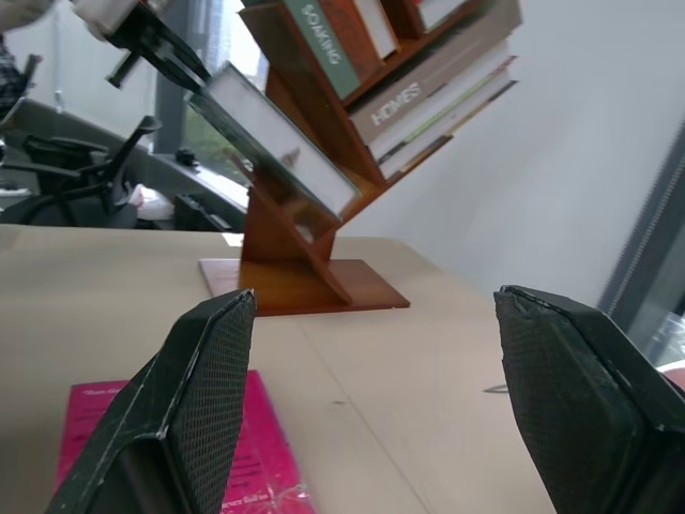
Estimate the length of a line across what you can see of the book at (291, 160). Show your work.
Actual size ≈ 18.9 cm
Endpoints: (208, 82), (343, 209)
Size in pixels = √((343 − 208)² + (209 − 82)²) = 185 px
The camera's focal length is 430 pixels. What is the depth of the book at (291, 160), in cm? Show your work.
Distance from the camera = focal length × actual size / size in pixels = 430 × 18.9 / 185 = 43.9 cm
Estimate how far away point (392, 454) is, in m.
0.35
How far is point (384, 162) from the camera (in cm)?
44.7
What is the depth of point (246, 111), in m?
0.41
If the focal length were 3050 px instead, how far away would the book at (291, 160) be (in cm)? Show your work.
Distance from the camera = focal length × actual size / size in pixels = 3050 × 18.9 / 185 = 311.6 cm
